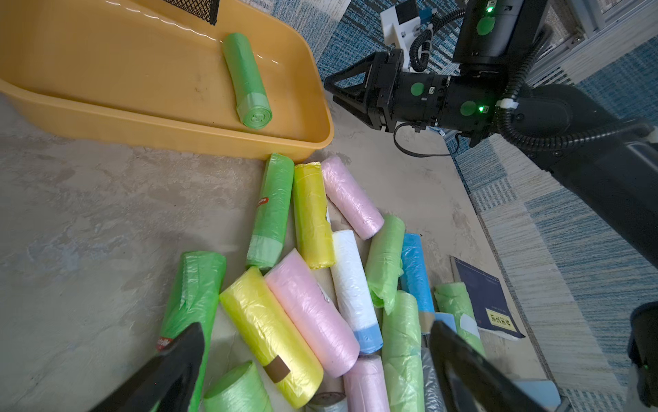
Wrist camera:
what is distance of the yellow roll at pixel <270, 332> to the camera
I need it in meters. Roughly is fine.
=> 0.22
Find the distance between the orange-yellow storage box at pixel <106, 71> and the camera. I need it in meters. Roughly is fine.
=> 0.27
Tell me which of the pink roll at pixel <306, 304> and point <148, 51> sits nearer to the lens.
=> pink roll at pixel <306, 304>
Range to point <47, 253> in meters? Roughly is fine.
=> 0.19
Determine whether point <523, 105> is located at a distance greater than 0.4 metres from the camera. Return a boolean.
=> False
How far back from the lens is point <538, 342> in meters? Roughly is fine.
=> 0.59
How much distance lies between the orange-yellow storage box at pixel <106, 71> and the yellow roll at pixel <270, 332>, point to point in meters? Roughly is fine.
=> 0.34
